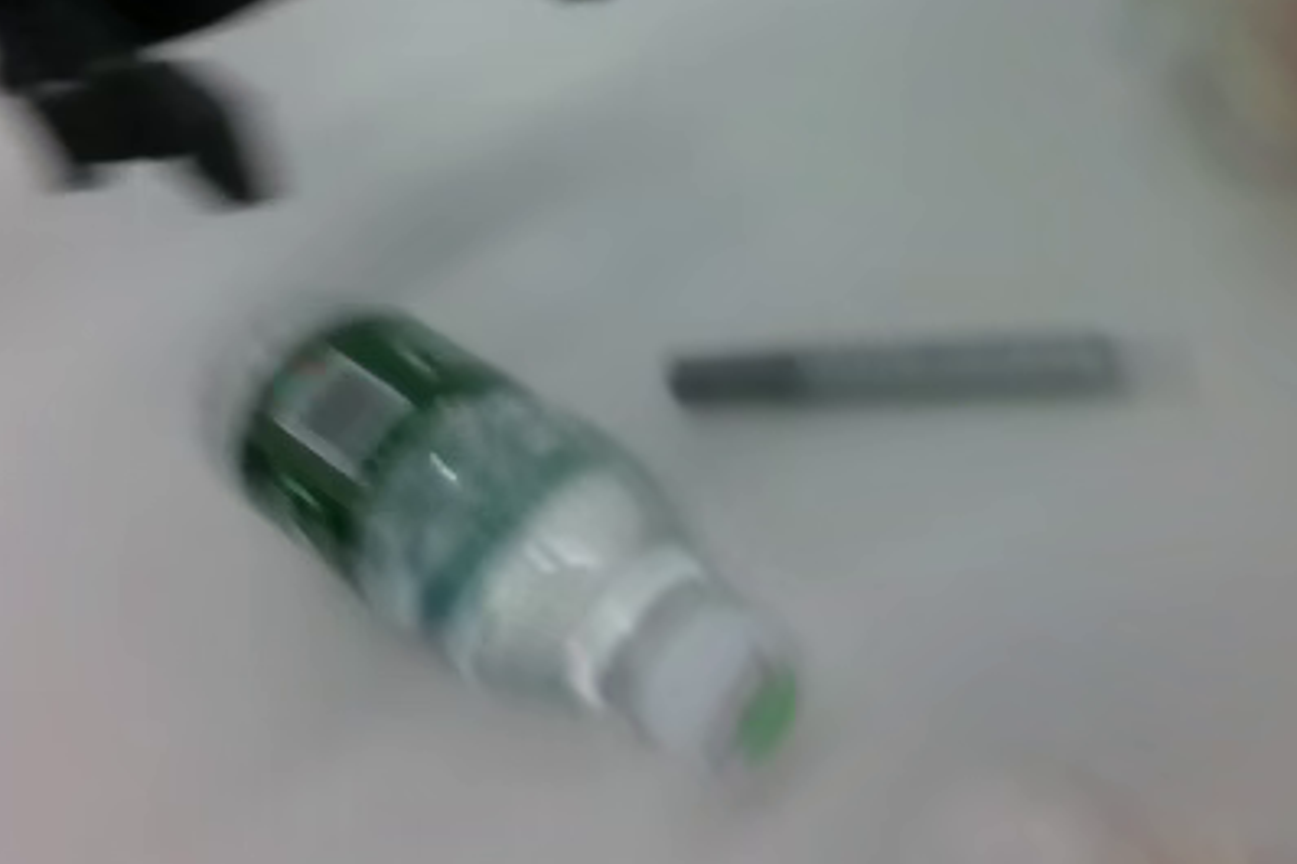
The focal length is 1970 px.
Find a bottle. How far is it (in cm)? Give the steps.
Position in the image: (493, 523)
Opposite edges: (440, 650), (601, 433)
Span in pixels = √((601 - 440)² + (650 - 433)²) = 270 px
Physical span ≈ 5.6 cm
Distance from the camera = focal length × physical span / span in pixels = 1970 × 5.6 / 270 = 40.9 cm
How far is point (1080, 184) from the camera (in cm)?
52.0
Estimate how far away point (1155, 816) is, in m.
0.38
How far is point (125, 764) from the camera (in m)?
0.46
